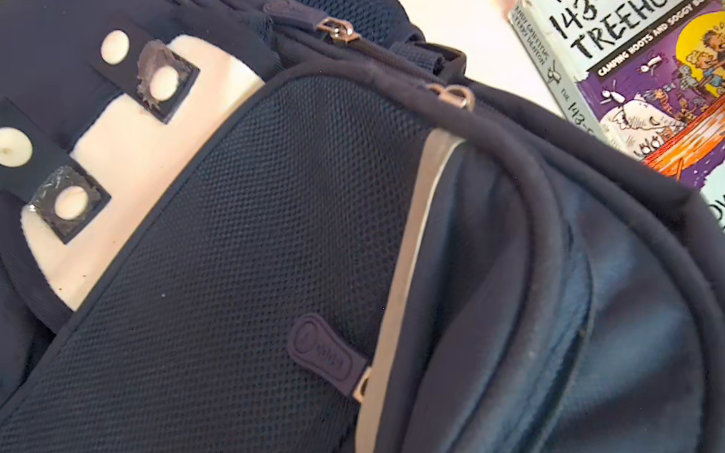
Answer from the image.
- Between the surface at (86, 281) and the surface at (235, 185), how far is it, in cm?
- Around 8.0 cm.
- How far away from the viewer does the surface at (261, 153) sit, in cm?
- Around 16.1 cm.
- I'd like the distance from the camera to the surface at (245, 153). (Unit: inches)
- Around 6.4 in.
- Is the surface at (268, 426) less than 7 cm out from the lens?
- No.
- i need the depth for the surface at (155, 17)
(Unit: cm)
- Around 22.9 cm.
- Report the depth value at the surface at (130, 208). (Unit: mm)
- Around 196 mm.
